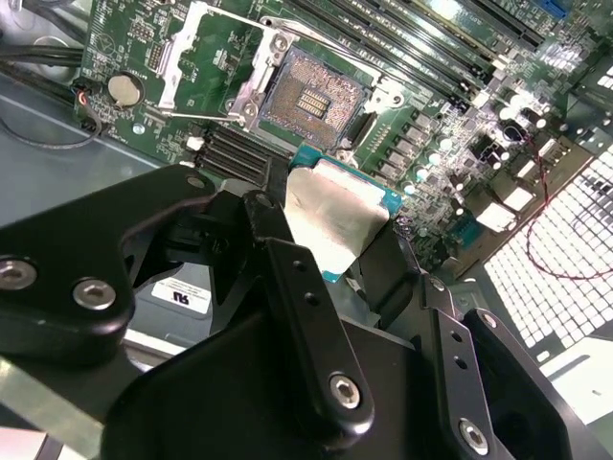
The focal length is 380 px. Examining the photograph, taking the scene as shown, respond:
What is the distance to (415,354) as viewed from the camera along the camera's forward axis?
0.091 m

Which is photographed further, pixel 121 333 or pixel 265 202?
pixel 265 202

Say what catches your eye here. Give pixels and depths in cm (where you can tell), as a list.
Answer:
- cpu cover [197,53]: 23.6 cm
- thin wire locking lever [197,116]

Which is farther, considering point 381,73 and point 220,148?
point 220,148

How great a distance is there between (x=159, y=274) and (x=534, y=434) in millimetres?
98

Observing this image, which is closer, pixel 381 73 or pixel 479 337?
pixel 479 337

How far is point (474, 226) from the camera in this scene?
296 millimetres

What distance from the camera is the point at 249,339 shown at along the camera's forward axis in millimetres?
73

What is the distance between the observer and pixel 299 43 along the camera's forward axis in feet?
0.749

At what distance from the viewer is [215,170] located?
11.02 inches

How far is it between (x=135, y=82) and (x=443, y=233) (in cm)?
25.4

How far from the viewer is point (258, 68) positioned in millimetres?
231

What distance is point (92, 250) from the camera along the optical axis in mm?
68

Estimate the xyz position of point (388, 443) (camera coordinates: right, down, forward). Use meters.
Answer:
(0.015, 0.038, 0.066)

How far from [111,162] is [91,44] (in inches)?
2.88

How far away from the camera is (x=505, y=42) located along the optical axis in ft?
0.743

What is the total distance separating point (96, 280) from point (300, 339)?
0.119 ft

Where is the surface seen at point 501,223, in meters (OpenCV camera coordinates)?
(0.140, -0.003, 0.269)
